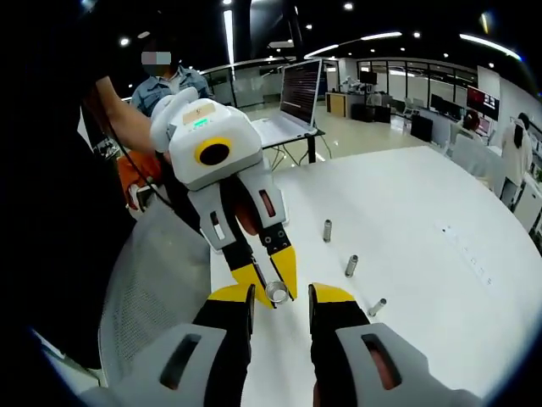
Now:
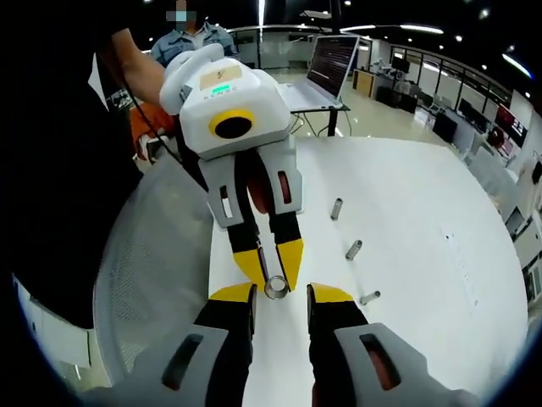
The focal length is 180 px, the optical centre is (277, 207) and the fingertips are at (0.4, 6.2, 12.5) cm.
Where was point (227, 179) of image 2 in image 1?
[215, 205]
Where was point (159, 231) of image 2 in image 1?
[158, 276]
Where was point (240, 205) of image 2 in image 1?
[230, 226]
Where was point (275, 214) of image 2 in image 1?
[263, 228]
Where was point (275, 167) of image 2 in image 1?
[256, 187]
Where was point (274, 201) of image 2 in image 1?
[260, 217]
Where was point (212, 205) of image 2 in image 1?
[205, 232]
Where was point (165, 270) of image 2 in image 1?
[168, 312]
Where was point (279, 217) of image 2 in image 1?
[267, 230]
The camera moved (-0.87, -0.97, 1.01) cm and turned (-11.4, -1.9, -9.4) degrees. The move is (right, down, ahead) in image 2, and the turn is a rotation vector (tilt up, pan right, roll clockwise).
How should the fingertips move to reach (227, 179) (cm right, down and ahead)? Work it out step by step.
Same point in image 1: (215, 205)
Lens distortion: too large to triangulate
Depth ≈ 13.9 cm
Right of the camera = (x − centre x) × depth / focal length = (227 − 277) × 13.9 / 180 = -3.9 cm
Down from the camera = (y − centre y) × depth / focal length = (179 − 207) × 13.9 / 180 = -2.2 cm
Offset = (right, down, depth) − fingertips = (-3.9, -2.2, 13.9) − (0.4, 6.2, 12.5) = (-4.3, -8.4, 1.4) cm
Between the fingers? no
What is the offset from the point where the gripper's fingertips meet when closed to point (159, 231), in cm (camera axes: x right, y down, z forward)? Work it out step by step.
Same point in image 1: (158, 276)
Lens distortion: too large to triangulate
Depth ≈ 27.5 cm
Right of the camera ≈ -21.5 cm
Down from the camera ≈ 4.3 cm
Offset = (right, down, depth) − fingertips = (-21.5, 4.3, 27.5) − (0.4, 6.2, 12.5) = (-21.9, -1.9, 15.0) cm
Between the fingers? no
